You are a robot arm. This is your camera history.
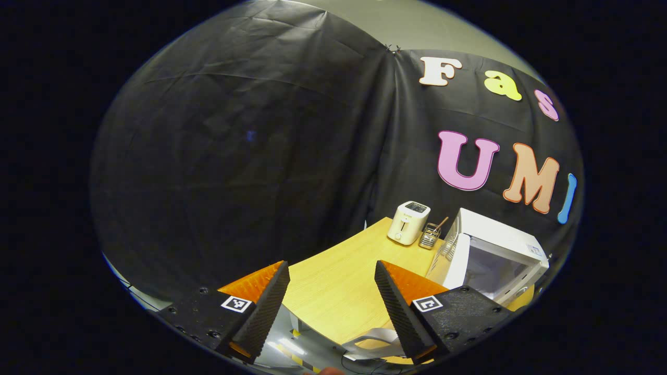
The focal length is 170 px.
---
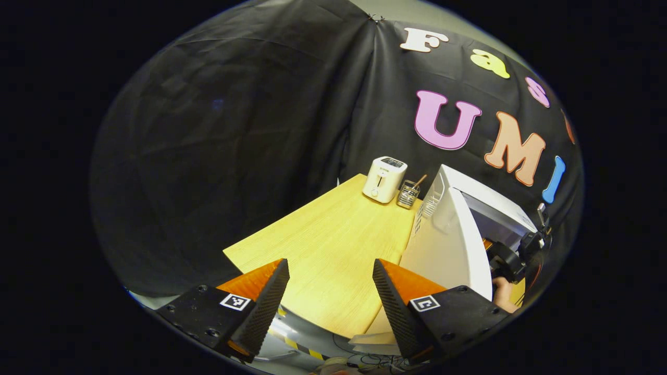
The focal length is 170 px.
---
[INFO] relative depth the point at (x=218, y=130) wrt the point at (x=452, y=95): -0.157 meters
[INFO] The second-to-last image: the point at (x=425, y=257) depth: 0.540 meters
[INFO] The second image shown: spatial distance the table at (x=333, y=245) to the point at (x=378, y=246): 0.122 meters
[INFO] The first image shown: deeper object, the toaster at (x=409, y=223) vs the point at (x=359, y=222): The point at (x=359, y=222)
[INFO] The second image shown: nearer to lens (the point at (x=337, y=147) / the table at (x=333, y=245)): The table at (x=333, y=245)
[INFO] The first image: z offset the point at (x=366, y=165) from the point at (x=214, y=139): 0.518 meters
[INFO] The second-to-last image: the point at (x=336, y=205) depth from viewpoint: 0.827 meters
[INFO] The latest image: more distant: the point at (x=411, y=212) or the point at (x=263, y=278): The point at (x=411, y=212)
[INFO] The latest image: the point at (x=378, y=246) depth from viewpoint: 0.414 meters
